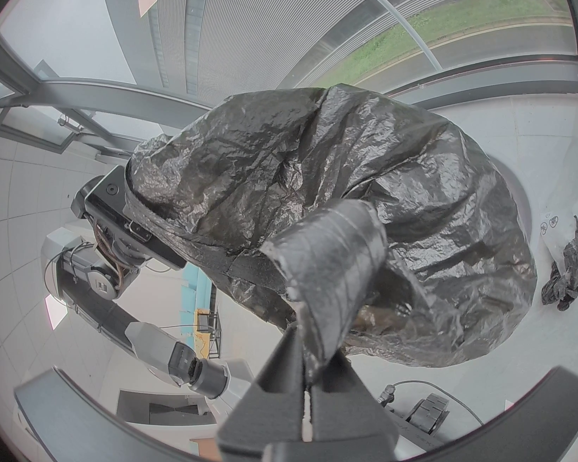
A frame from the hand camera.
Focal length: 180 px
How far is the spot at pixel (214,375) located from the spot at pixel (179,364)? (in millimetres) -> about 85 millimetres
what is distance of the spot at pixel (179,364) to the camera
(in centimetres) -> about 30.6 centimetres
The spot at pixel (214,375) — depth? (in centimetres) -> about 33.8 centimetres
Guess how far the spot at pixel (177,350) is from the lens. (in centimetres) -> about 32.3 centimetres
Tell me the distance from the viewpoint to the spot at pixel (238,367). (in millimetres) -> about 385 millimetres
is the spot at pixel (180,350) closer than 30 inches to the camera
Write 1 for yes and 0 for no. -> 1
